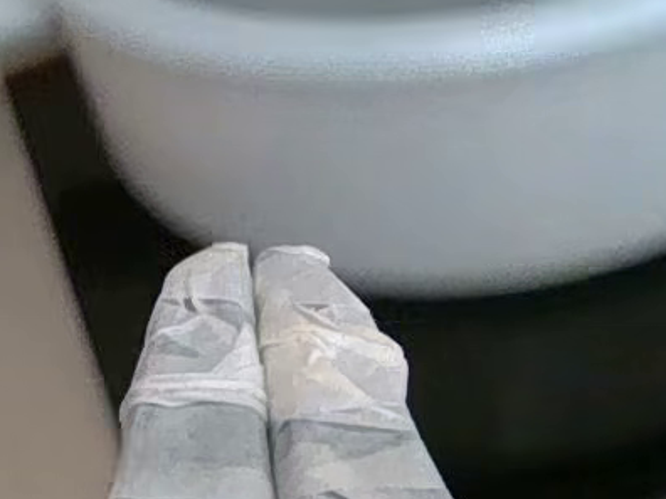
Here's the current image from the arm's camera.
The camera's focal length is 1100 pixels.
At what distance from the camera does the spot at pixel column 434, row 101 appear? Reply in plain English.

I'd say 33.9 cm.

At what distance from the camera does the spot at pixel column 327, row 83 appear? Reply in plain English.

I'd say 33.6 cm.

At what distance from the camera does the spot at pixel column 36, row 459 appear? Reply in plain English.

I'd say 38.0 cm.

At what distance from the camera does the spot at pixel column 199, row 155 appear? Reply in plain English.

I'd say 39.3 cm.

At what distance from the camera does the spot at pixel column 443, row 256 appear? Reply in plain English.

I'd say 38.7 cm.

